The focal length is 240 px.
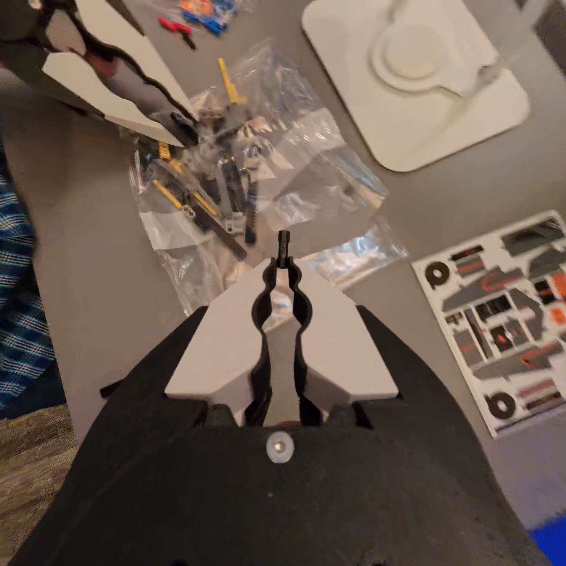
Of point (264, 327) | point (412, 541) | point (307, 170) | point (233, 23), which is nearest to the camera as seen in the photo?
point (412, 541)

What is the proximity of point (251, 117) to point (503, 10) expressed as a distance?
304 mm

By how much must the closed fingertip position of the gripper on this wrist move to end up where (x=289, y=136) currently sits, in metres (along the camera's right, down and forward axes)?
(0.007, -0.138, 0.094)

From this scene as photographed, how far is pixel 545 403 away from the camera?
204 mm

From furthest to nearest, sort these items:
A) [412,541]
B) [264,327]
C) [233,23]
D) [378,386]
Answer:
[233,23] → [264,327] → [378,386] → [412,541]

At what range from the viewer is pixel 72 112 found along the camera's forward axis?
0.257 m

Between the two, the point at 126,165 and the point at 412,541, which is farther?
the point at 126,165

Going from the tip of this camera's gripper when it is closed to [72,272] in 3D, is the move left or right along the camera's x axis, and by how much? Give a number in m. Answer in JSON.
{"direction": "left", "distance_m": 0.204}

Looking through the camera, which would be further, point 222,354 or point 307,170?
point 307,170

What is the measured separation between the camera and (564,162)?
235 mm

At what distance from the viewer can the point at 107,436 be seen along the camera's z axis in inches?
2.14

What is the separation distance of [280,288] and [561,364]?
0.837ft

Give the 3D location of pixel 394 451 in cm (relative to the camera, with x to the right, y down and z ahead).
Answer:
(2.3, 3.5, 4.9)

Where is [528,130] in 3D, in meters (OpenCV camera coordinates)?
(0.249, -0.155, 0.241)

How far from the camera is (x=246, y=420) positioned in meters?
0.207

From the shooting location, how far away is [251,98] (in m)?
0.254

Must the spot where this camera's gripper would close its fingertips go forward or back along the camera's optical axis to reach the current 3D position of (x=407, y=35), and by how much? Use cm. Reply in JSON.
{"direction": "forward", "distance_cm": 9.5}

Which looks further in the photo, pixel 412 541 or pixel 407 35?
pixel 407 35

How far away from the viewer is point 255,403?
20.7 cm

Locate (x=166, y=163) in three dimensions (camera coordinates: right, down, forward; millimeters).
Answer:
(-120, -123, 245)

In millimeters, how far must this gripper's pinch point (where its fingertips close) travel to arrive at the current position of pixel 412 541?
129

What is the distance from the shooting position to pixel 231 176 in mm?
241

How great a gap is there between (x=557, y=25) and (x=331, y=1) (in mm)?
246

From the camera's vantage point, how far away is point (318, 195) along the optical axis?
0.236 metres

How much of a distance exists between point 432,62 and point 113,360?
0.428m

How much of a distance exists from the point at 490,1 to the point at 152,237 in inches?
17.64

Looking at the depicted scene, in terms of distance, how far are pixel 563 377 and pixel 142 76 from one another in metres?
0.446
